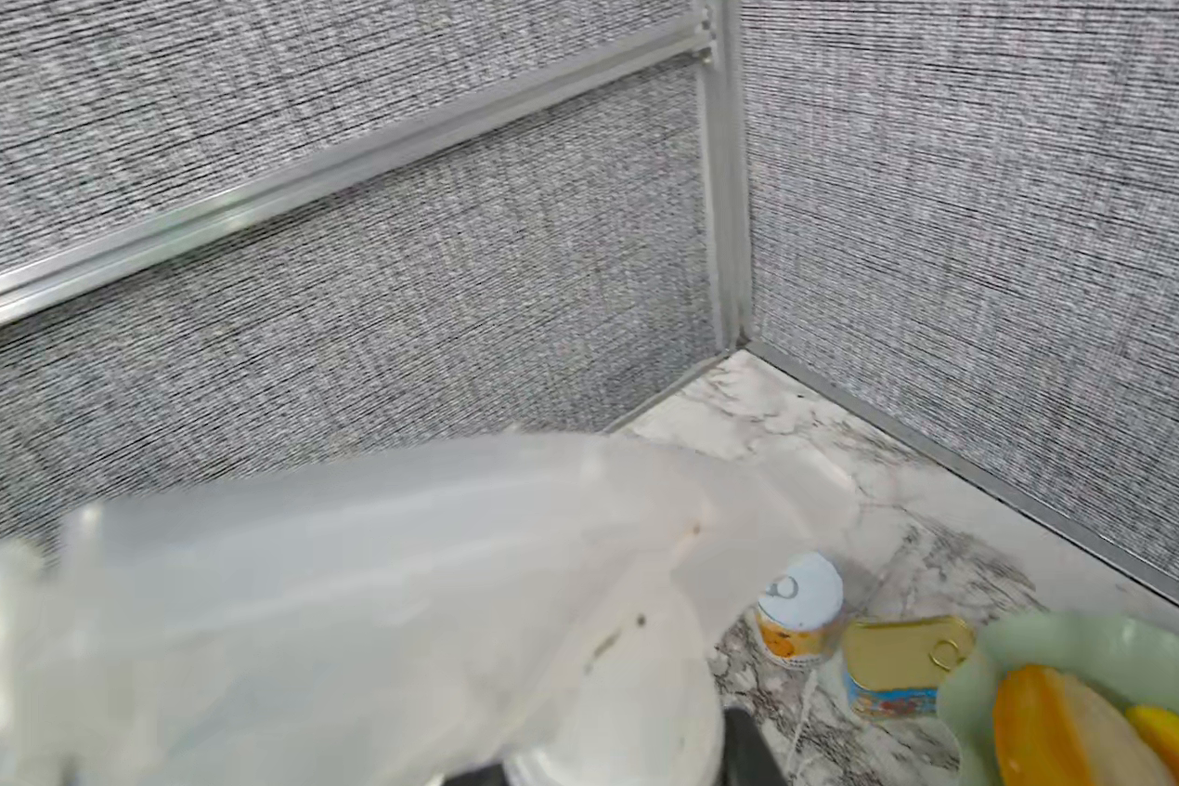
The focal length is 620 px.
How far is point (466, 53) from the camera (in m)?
0.583
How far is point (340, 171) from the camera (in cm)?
55.2
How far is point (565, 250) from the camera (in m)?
0.726
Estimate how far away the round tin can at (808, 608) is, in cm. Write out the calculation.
Actual span ≈ 8.5 cm
Endpoints: (766, 652), (839, 578)
Apparent span = √((839 − 766)² + (652 − 578)²) = 104 px
Distance = focal length × actual span / apparent span = 620 × 8.5 / 104 = 50.7 cm
